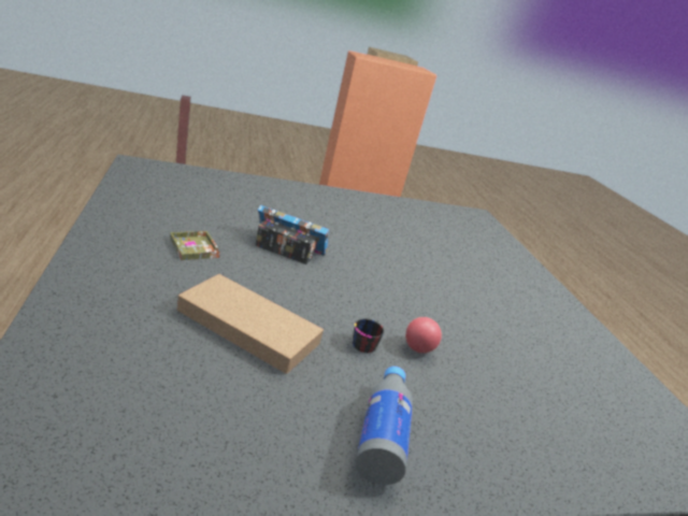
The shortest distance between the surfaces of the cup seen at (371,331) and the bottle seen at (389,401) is 0.070 m.
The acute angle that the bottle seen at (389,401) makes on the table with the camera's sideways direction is 79°.
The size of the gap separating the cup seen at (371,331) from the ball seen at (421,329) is 0.043 m.
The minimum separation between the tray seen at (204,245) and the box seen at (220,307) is 0.100 m.
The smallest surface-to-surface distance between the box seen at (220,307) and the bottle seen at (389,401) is 0.118 m.
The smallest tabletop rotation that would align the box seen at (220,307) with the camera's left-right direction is 29°.
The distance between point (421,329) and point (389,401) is 0.196 m.
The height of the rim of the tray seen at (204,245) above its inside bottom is 0.011 m.
